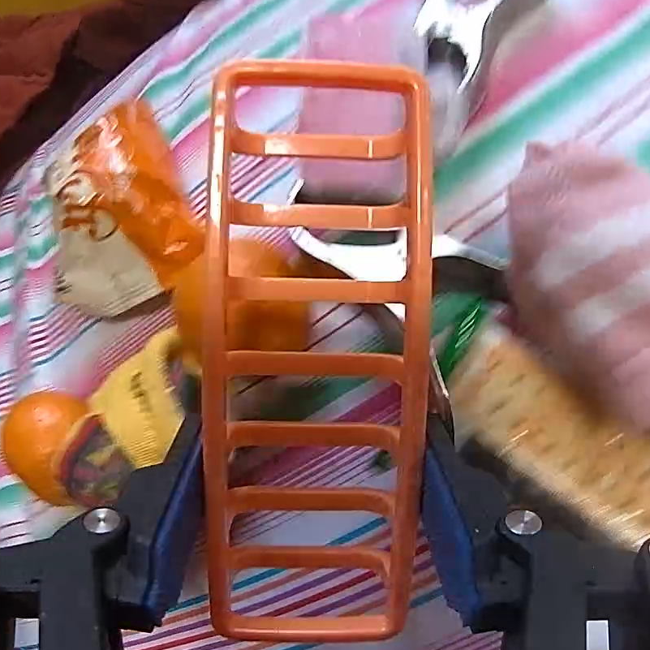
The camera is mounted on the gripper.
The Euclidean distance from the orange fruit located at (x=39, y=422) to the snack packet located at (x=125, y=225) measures 91 mm.
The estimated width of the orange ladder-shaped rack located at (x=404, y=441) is 46 mm.
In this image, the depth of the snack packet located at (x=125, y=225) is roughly 201 mm.
